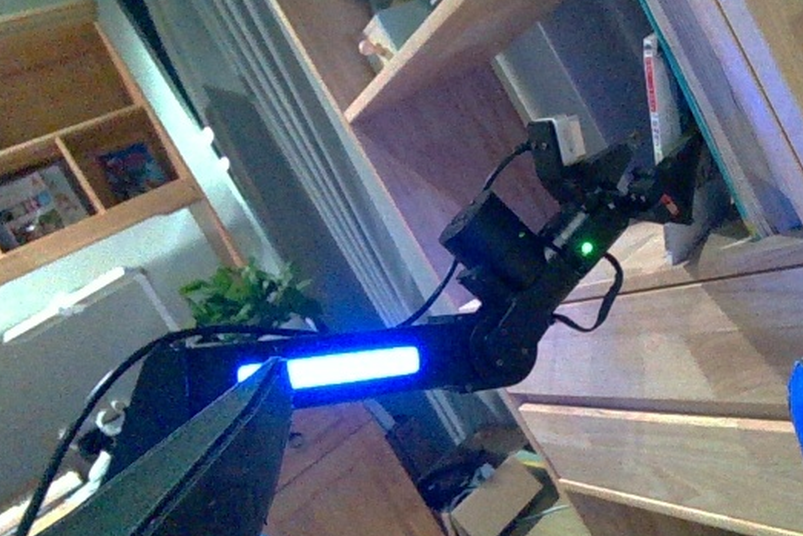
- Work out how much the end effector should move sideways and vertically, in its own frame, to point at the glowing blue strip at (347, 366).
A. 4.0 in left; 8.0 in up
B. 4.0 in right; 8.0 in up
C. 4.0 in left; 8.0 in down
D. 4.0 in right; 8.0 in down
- C. 4.0 in left; 8.0 in down
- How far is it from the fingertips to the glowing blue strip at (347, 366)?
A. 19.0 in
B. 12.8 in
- B. 12.8 in
